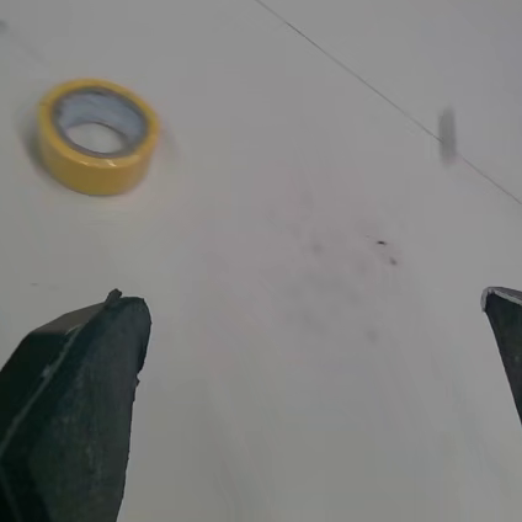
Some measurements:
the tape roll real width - 0.04 m
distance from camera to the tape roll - 0.19 m
